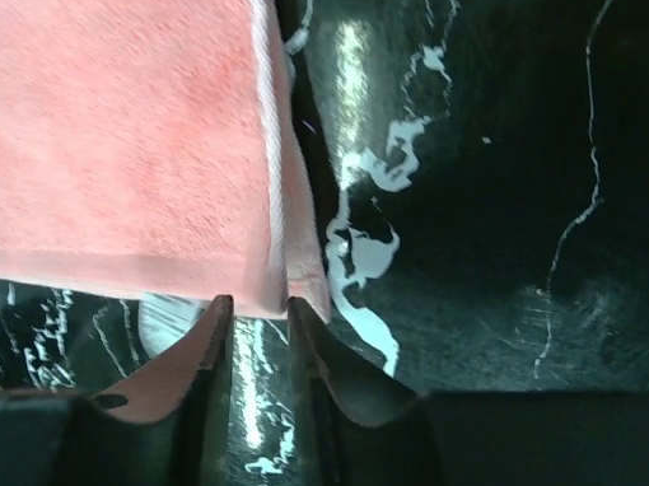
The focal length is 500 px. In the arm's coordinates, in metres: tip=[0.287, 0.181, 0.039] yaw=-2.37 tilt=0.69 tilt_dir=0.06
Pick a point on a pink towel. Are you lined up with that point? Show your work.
Pink towel: pixel (75, 90)
Spot straight below the gripper: (302, 271)
Offset right in the picture ~ -0.100 m
Offset up in the picture ~ 0.053 m
Picture right, in the arm's axes = (cos(yaw), sin(yaw)) = (cos(-2.37), sin(-2.37)) = (-0.717, -0.697)
Picture up, in the arm's axes = (-sin(yaw), cos(yaw)) = (0.697, -0.717)
Move = offset right * picture right + offset up * picture up = -0.100 * (-0.717, -0.697) + 0.053 * (0.697, -0.717) = (0.109, 0.032) m
Goal = tip + move = (0.287, 0.181) + (0.109, 0.032) = (0.396, 0.213) m
Distance to move = sqrt(0.109**2 + 0.032**2) = 0.114 m
Lined up (within 0.02 m)? 0.114 >= 0.02, so no
